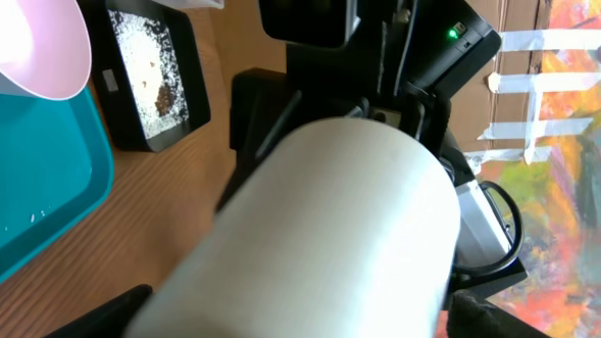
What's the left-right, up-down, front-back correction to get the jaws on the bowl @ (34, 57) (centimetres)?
22.5 cm to the left; 4.7 cm up; 22.0 cm forward
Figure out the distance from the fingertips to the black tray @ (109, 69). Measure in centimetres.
around 38.2 cm
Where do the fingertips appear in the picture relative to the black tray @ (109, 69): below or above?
below
